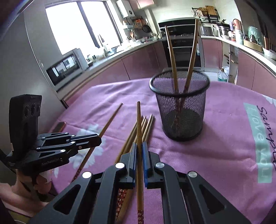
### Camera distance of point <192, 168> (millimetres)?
That's 127mm.

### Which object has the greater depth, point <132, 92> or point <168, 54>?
That's point <168, 54>.

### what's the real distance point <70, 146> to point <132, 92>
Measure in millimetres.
roughly 256mm

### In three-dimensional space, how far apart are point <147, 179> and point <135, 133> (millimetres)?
It's about 144mm.

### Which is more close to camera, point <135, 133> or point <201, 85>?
It's point <201, 85>.

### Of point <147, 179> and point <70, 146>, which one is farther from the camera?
It would be point <70, 146>.

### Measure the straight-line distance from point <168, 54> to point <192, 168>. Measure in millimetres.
Looks like 2302mm.

